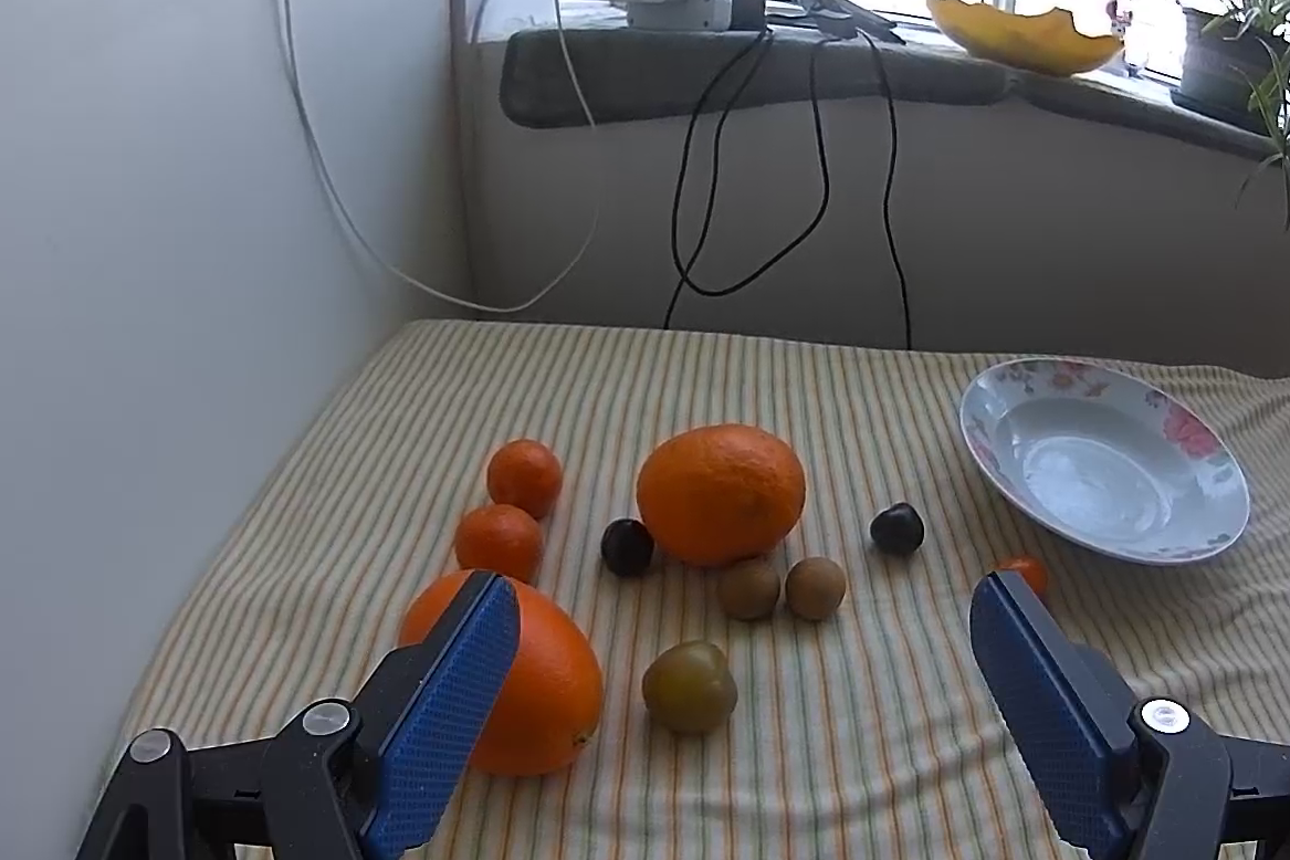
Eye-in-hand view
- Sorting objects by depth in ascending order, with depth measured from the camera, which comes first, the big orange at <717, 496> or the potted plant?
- The big orange
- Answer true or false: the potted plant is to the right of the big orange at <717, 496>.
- True
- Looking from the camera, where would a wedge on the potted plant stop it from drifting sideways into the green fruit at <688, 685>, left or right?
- Left
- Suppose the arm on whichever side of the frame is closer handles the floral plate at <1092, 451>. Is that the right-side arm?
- Yes
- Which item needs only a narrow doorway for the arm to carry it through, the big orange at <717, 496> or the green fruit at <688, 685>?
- The green fruit
